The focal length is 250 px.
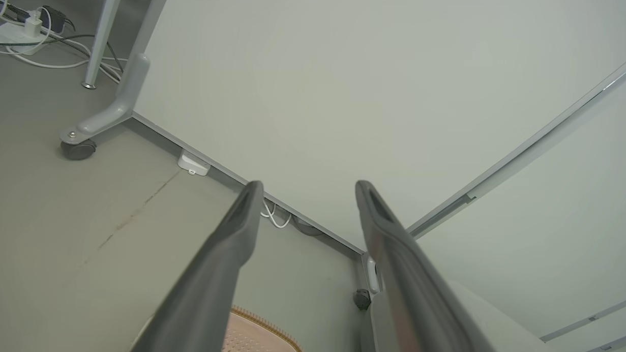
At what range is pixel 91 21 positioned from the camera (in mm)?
1019

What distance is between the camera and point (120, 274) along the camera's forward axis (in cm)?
49.2

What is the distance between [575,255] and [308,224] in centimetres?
105.3

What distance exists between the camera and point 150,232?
0.588 metres

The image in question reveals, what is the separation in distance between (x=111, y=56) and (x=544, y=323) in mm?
2301

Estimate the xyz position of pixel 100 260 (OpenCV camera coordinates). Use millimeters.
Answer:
(-423, 169, 487)

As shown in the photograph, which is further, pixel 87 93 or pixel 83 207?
pixel 87 93

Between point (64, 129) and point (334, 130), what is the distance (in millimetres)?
650

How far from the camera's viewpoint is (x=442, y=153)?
0.727m

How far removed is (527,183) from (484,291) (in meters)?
0.566

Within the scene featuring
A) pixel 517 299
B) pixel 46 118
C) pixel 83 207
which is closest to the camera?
pixel 83 207

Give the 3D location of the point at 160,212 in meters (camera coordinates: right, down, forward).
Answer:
(-0.391, 0.094, 0.639)

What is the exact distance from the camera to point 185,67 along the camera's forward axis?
63.5cm

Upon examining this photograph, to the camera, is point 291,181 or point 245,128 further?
point 291,181

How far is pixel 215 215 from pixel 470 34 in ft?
2.691

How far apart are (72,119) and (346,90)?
0.744m

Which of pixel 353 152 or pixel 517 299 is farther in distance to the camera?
pixel 517 299

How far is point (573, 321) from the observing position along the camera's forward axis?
3.708 ft

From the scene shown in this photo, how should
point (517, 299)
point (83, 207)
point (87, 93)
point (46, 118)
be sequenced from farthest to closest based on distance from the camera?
point (517, 299), point (87, 93), point (46, 118), point (83, 207)

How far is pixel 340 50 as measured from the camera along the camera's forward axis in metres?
0.593

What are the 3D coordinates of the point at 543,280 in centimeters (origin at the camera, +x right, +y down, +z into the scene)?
(96.8, 44.1, 98.9)

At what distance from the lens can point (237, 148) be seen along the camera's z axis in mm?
756

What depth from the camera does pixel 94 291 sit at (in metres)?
0.448
